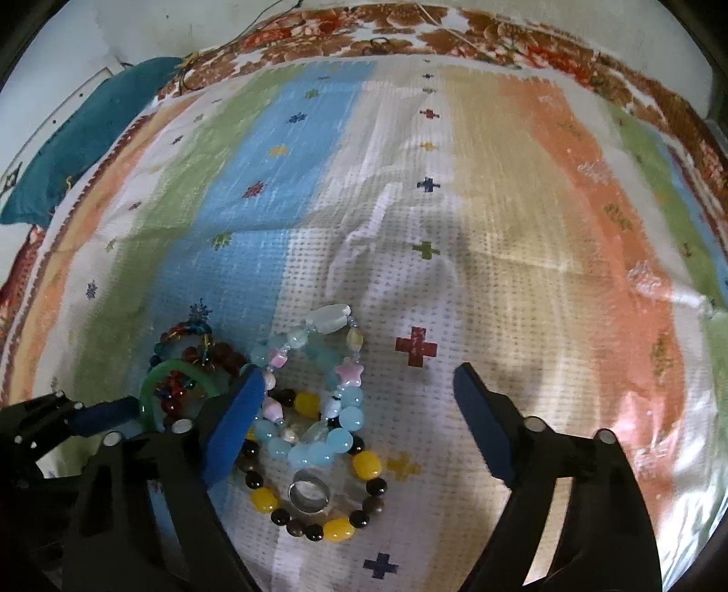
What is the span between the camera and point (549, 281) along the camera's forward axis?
14.2 centimetres

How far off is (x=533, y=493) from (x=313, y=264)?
154 millimetres

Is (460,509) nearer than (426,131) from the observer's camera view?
Yes

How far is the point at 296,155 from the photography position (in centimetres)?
22.3

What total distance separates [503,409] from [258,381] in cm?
9.0

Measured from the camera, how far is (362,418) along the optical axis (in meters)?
0.121

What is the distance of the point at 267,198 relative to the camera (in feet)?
0.664

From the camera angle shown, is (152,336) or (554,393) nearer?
(554,393)

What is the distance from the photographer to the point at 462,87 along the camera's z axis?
0.869 ft

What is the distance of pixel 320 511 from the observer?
105 millimetres

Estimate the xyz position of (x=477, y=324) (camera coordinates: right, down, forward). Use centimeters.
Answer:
(5.9, 1.3, 13.6)

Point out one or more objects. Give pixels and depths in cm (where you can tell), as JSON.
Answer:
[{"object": "teal cushion", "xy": [81, 135]}, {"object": "cloth wrinkle", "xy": [365, 245], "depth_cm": 16.5}, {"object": "blue bracelet", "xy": [313, 436]}, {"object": "bangle", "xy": [150, 387]}]

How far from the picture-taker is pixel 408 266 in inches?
6.10

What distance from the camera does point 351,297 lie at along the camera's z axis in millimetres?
152

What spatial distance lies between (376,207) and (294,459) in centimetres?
15.6

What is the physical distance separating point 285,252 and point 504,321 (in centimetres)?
13.6

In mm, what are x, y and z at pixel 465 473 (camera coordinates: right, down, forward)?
(48, 82, 106)

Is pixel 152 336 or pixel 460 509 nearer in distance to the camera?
pixel 460 509
